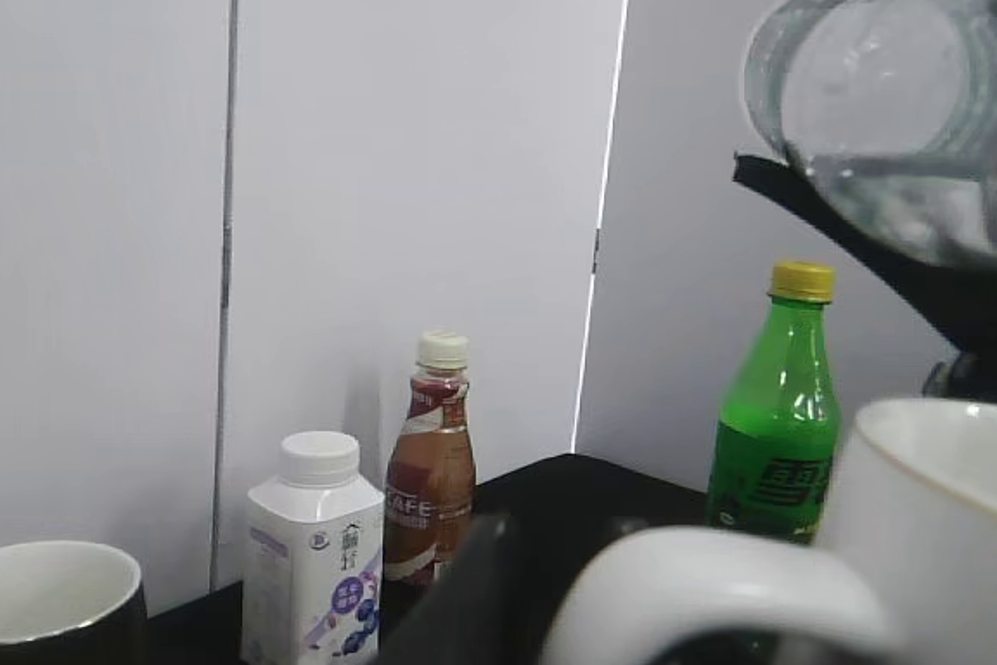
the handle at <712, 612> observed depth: 3.1 inches
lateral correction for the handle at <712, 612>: Right by 0.5 inches
